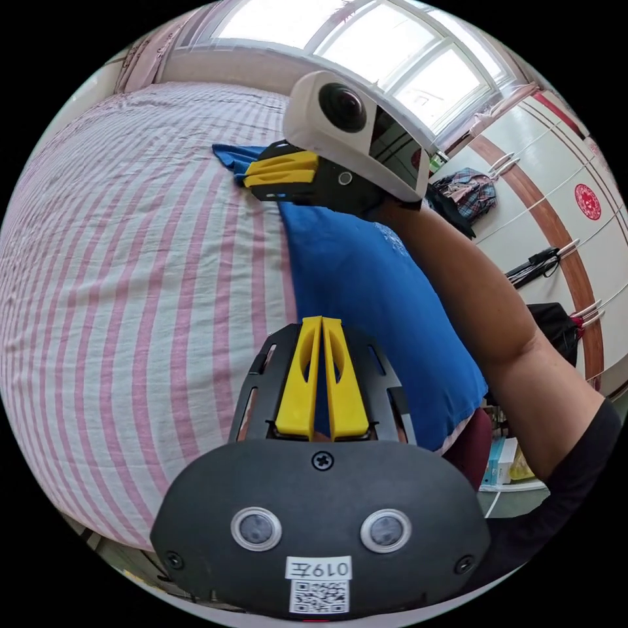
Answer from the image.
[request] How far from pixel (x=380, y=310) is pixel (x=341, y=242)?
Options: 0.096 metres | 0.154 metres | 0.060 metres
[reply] 0.154 metres
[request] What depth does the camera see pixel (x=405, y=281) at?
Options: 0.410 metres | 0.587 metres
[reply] 0.410 metres
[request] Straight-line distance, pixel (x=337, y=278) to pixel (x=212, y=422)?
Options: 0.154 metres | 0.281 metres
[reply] 0.281 metres
